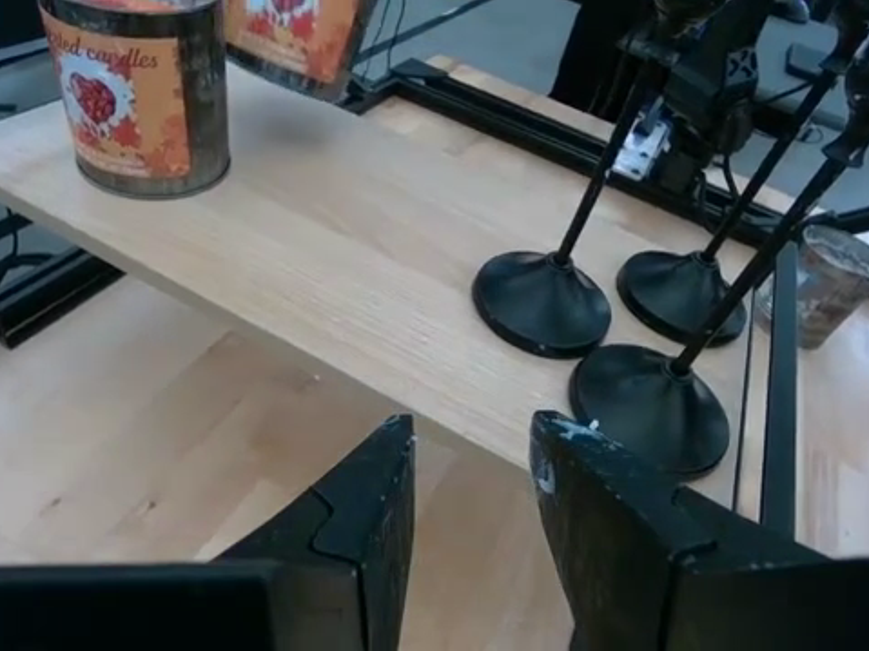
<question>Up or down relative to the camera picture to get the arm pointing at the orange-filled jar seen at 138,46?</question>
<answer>Up</answer>
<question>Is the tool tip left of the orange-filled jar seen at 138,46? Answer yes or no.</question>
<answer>No</answer>
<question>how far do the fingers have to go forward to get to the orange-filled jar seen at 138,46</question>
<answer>16.3 cm</answer>
